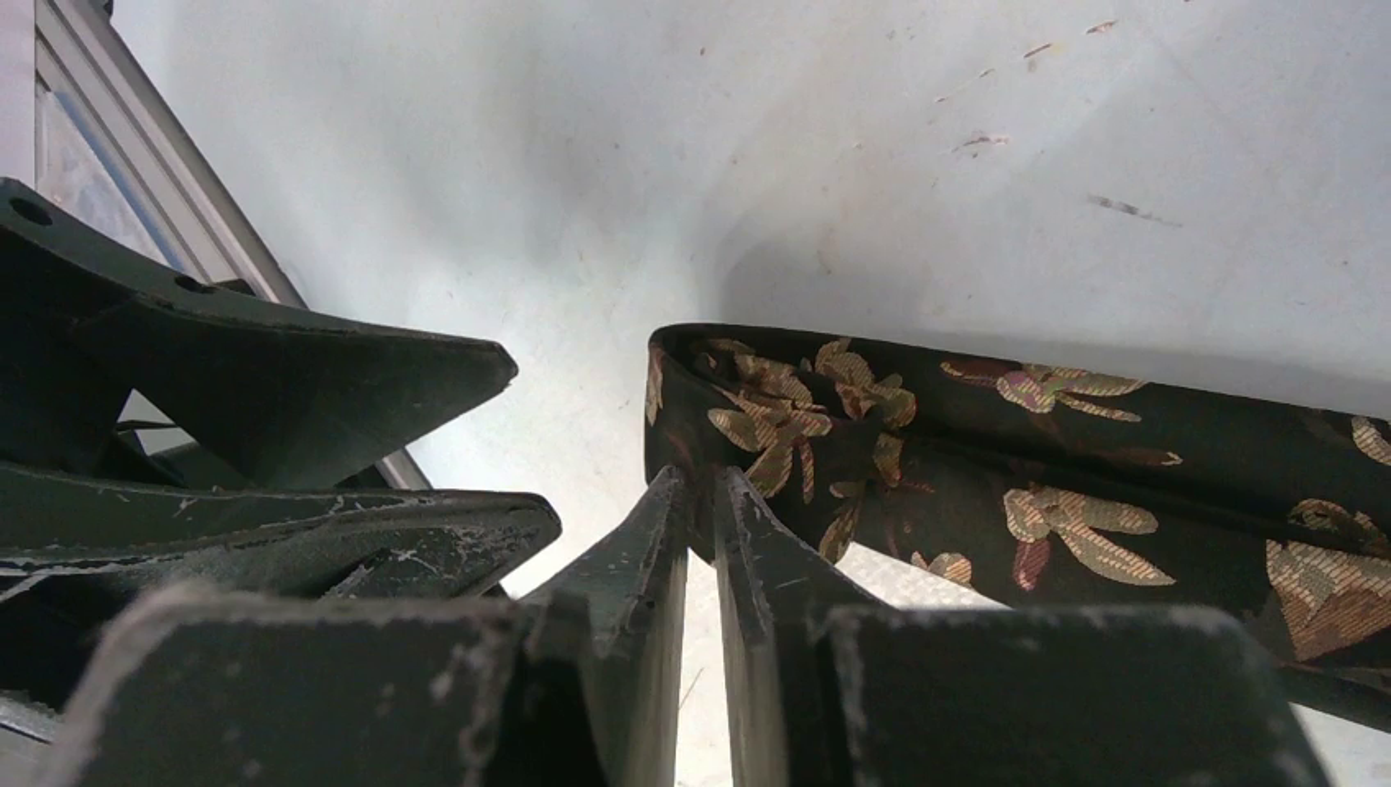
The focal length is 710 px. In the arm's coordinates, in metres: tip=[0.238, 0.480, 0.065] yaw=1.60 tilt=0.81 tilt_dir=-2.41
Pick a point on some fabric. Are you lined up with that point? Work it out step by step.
Fabric: at (1060, 484)
Going straight down, the gripper lands at: (706, 474)
Gap right in the picture ≈ 0.063 m
Gap up in the picture ≈ -0.003 m
Picture right, in the arm's axes = (cos(yaw), sin(yaw)) = (cos(1.60), sin(1.60)) = (-0.029, 1.000)
Picture up, in the arm's axes = (-sin(yaw), cos(yaw)) = (-1.000, -0.029)
Move = gap right · picture right + gap up · picture up = 0.063 · (-0.029, 1.000) + (-0.003) · (-1.000, -0.029) = (0.001, 0.063) m
New position = tip + move = (0.238, 0.480) + (0.001, 0.063) = (0.239, 0.543) m
Distance to move = √(0.001² + 0.063²) = 0.063 m
Lined up (within 0.02 m)? 0.063 ≥ 0.02, so no
